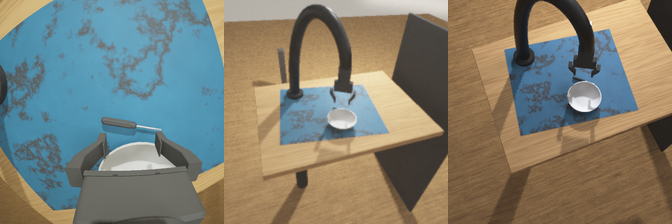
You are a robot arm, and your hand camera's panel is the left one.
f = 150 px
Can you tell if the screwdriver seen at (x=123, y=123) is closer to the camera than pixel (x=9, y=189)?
yes

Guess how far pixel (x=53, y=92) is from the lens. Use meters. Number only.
0.223

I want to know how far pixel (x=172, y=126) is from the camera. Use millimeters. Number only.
230

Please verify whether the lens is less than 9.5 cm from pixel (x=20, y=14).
no

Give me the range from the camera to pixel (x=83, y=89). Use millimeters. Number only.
219

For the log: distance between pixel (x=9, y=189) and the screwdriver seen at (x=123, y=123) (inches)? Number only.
94.6

